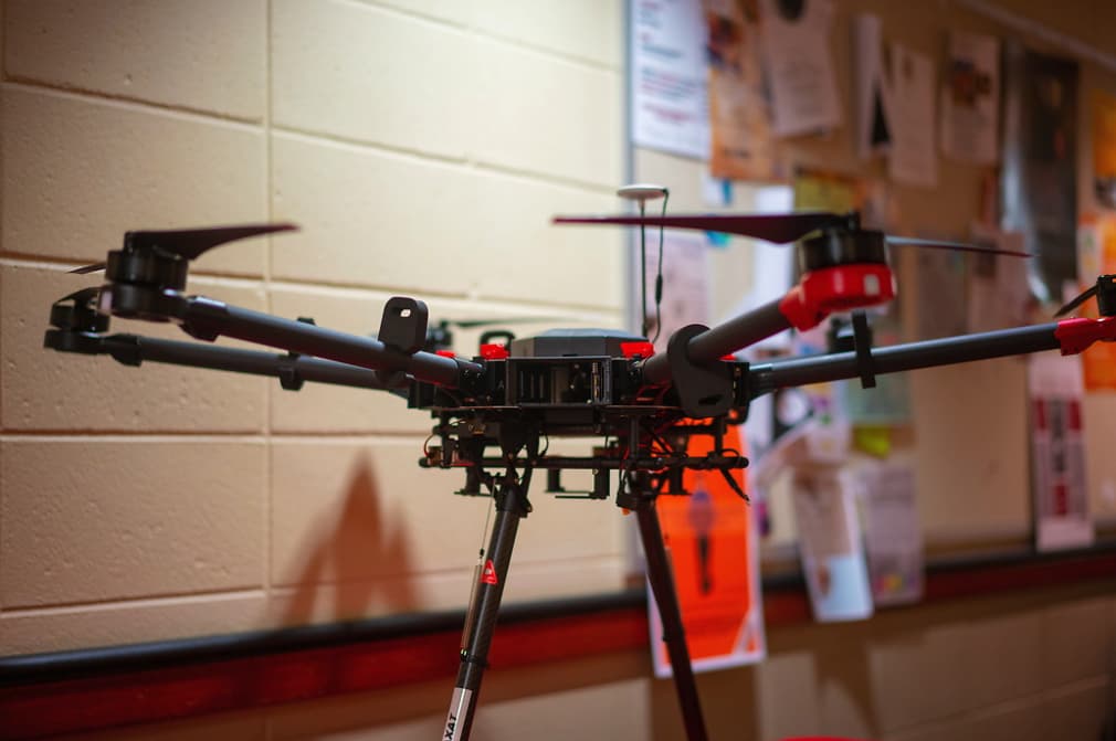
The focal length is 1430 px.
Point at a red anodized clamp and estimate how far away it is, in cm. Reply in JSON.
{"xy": [835, 293], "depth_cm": 142.0}
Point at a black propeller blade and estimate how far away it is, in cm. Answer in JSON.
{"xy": [772, 228], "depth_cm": 151.2}
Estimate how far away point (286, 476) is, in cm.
226.5
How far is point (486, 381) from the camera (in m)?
1.75
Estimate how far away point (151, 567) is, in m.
2.13
